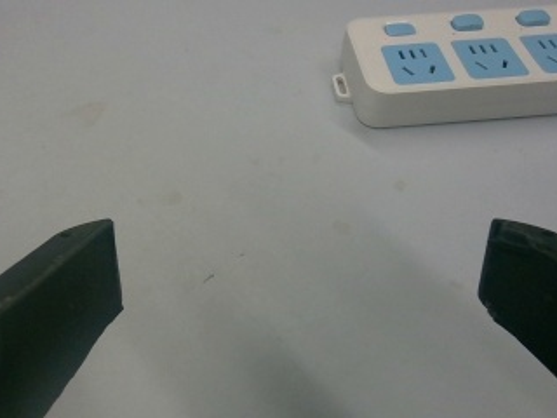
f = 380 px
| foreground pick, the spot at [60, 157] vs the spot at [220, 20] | The spot at [60, 157] |
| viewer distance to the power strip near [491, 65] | 21.5 cm |
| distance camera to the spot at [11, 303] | 5.8 cm |
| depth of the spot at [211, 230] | 19.0 cm |
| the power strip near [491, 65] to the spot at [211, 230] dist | 18.0 cm |
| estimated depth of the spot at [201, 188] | 20.3 cm |
